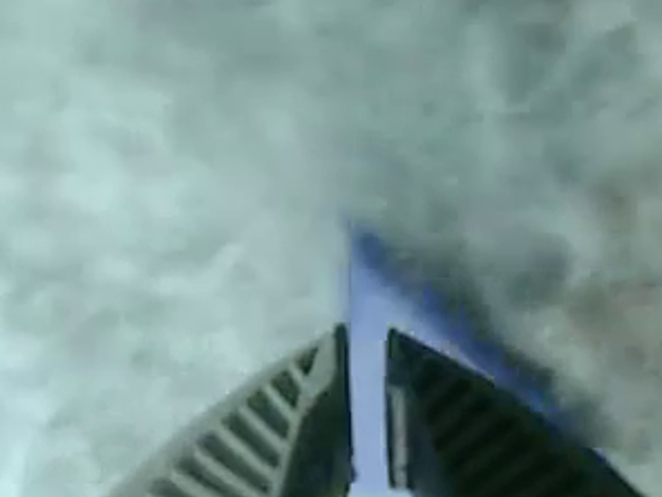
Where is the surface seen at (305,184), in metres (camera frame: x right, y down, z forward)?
(-0.004, -0.009, 0.148)

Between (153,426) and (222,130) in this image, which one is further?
(153,426)

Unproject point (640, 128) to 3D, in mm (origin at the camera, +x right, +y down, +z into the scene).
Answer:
(43, -17, 137)

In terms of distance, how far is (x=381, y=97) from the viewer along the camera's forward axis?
0.14 metres

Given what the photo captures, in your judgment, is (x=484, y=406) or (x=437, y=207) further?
(x=437, y=207)

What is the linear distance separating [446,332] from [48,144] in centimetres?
6.6

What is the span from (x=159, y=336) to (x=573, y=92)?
0.08m

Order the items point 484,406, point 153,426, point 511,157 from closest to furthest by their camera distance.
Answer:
1. point 484,406
2. point 511,157
3. point 153,426

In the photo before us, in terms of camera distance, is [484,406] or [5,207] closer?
[484,406]

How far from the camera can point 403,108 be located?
5.44 inches

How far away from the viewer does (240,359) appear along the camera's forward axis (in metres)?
0.17

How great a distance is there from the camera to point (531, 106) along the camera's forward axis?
0.14 meters

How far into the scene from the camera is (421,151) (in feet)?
0.47

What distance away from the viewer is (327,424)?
115mm

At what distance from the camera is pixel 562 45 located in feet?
0.43

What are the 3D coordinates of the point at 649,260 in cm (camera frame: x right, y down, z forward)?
(4.9, 0.2, 15.2)

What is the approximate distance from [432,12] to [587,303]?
5.6 centimetres

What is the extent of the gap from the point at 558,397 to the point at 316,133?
65 mm

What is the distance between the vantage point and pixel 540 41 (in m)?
0.13

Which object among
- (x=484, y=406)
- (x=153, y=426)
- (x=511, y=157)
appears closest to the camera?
(x=484, y=406)

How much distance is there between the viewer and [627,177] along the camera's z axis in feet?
0.47

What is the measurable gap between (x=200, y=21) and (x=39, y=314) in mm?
60

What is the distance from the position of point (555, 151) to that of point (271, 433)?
0.06m
